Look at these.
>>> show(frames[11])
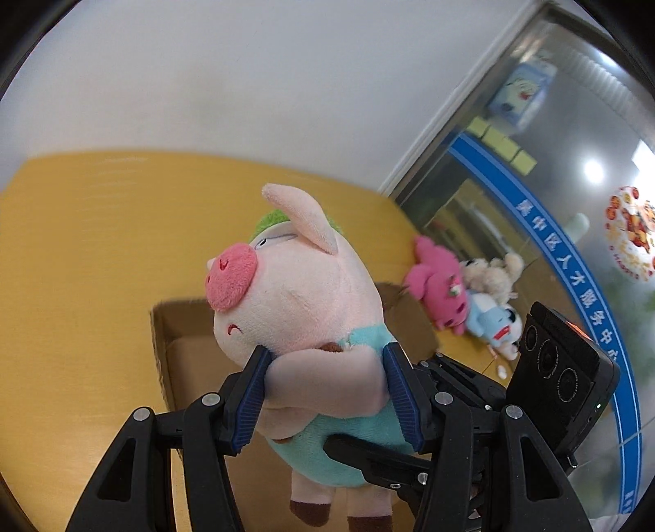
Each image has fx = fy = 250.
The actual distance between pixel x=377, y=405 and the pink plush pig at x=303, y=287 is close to 0.062 m.
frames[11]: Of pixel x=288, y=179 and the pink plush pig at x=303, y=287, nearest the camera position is the pink plush pig at x=303, y=287.
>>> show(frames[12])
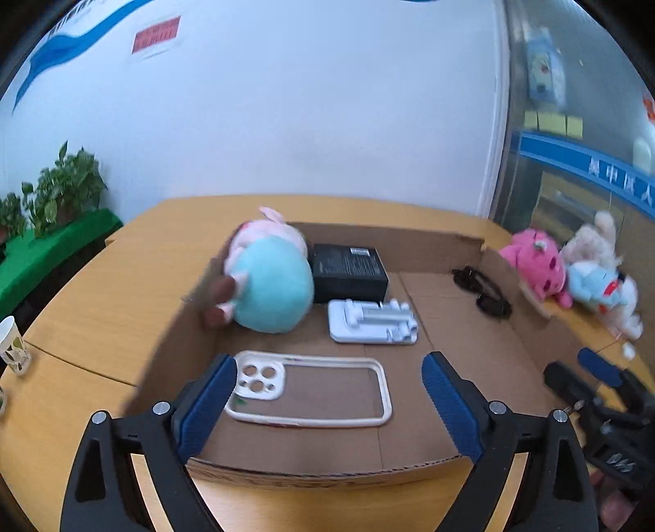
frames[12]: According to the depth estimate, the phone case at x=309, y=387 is 0.235 m from the camera.
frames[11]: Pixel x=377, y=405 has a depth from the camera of 0.100 m.
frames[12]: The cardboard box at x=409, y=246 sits 0.423 m from the camera.
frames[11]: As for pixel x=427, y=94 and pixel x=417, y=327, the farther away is pixel x=427, y=94.
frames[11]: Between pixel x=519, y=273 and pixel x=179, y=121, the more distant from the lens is pixel x=519, y=273.
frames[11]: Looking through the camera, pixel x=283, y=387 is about 0.100 m away.
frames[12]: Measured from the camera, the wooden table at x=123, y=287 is 0.341 m away.
